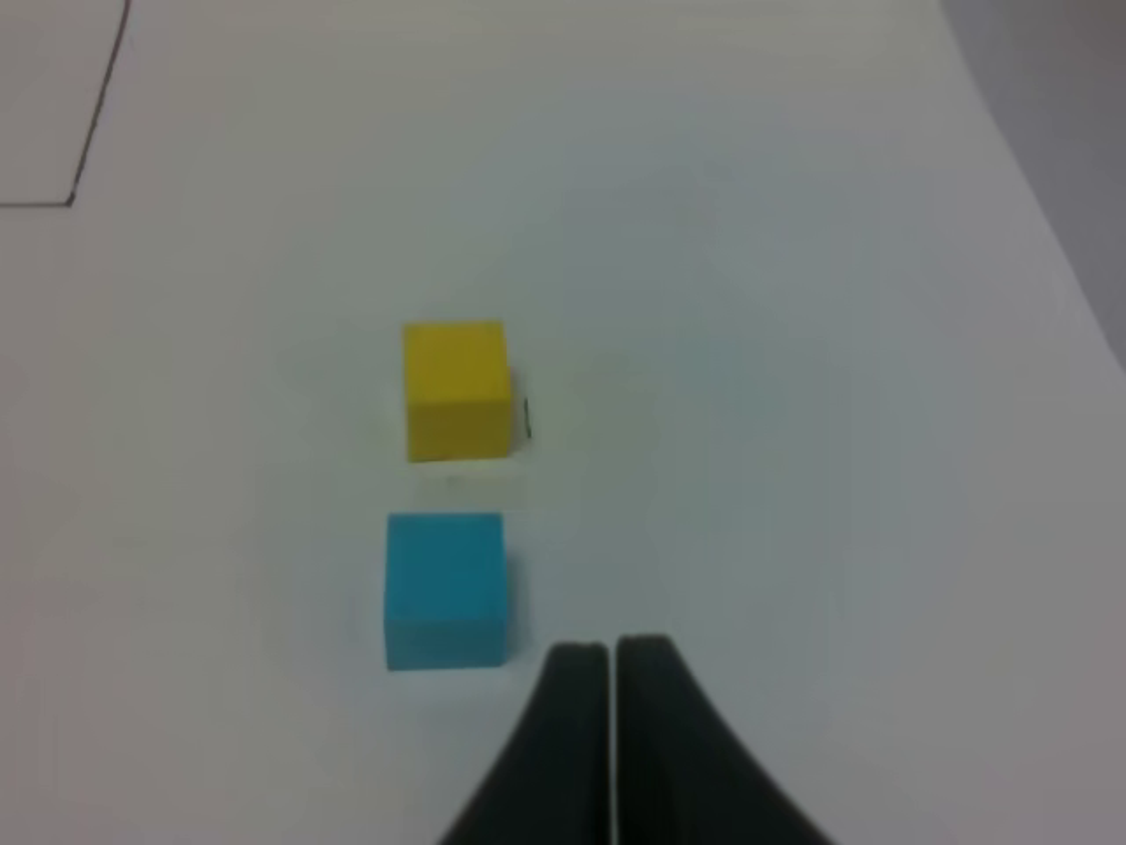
In OpenGL-style texture coordinates with v = 0 at the bottom of the image, which has the smaller v, the yellow cube at pixel x=460, y=382 or the blue block at pixel x=447, y=573?

the blue block

If you read the image row by row starting at the bottom edge, which of the blue block at pixel x=447, y=573 or the yellow cube at pixel x=460, y=382 comes up first?

the blue block

